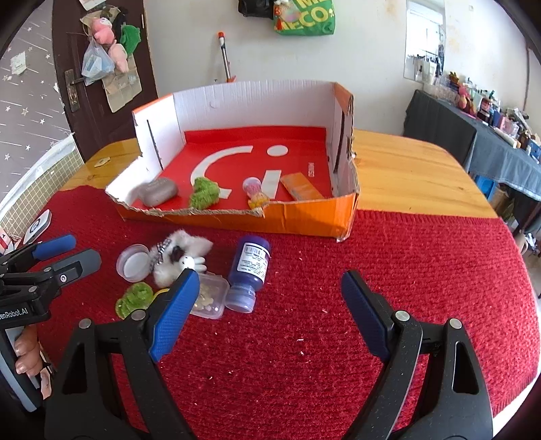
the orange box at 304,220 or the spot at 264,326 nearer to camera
the spot at 264,326

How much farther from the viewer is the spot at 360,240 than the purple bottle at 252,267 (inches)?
around 1.5 inches

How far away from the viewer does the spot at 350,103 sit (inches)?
around 6.7 inches

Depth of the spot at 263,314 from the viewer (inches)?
around 5.8 inches

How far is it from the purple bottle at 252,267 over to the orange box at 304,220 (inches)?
around 2.3 inches

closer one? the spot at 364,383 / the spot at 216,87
the spot at 364,383

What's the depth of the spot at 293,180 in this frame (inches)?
around 9.8 inches

